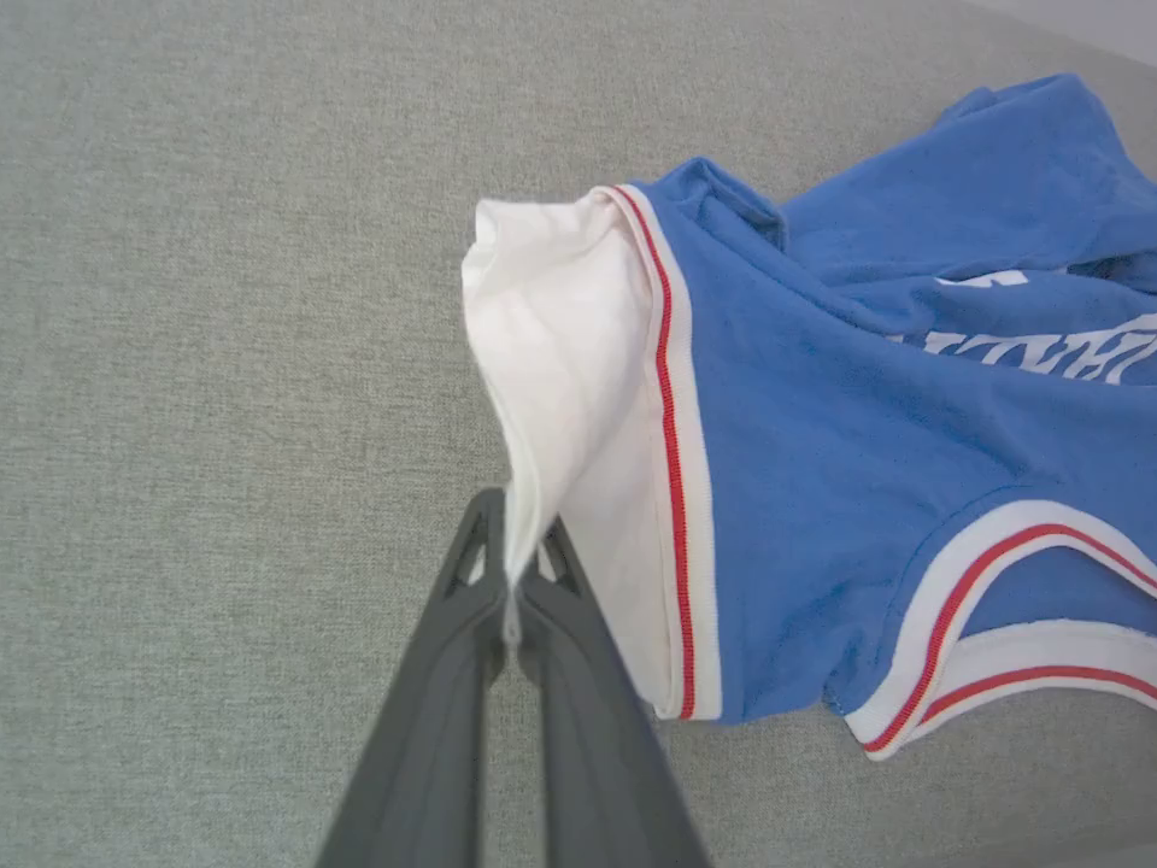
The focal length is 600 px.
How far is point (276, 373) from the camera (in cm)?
18.4
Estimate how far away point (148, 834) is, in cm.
15.8
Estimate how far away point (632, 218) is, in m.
0.183
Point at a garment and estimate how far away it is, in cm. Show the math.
Location: (850, 446)
Opposite edges: (859, 164), (949, 719)
Span in the image = √((949 - 859)² + (719 - 164)²) = 562 px
Actual span ≈ 20.4 cm
Distance = focal length × actual span / span in the image = 600 × 20.4 / 562 = 21.8 cm
